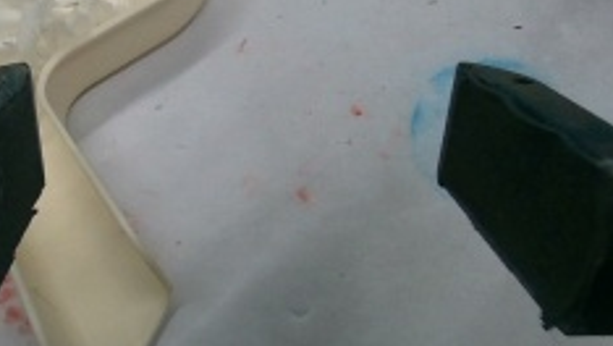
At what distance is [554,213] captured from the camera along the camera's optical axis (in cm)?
8.4

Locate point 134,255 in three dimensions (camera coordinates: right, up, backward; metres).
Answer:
(-0.043, -0.021, -0.140)

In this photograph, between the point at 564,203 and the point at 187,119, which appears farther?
the point at 187,119

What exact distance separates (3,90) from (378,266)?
0.296 ft

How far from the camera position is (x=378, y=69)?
0.546 ft

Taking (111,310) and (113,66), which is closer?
(111,310)

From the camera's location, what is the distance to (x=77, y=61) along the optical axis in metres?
0.154

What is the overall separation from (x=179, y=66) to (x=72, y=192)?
51mm

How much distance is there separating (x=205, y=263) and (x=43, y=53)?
0.256 feet

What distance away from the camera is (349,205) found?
14.6cm

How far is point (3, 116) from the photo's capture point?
0.275 ft

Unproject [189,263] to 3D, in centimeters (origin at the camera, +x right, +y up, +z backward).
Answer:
(-2.9, -2.2, -13.9)

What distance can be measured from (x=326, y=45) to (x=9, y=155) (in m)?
0.108

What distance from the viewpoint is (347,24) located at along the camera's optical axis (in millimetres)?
176

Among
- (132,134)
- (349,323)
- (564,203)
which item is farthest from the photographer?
(132,134)

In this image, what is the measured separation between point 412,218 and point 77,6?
0.112 m

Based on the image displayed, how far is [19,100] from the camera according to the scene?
0.295ft

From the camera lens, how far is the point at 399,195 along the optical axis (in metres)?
0.147

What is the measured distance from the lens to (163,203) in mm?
147

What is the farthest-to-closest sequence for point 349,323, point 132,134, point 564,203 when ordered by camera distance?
point 132,134 → point 349,323 → point 564,203

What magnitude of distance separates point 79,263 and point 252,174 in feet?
0.164

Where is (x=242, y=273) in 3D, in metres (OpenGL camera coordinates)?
(-0.016, -0.024, -0.137)

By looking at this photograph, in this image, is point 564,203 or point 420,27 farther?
point 420,27
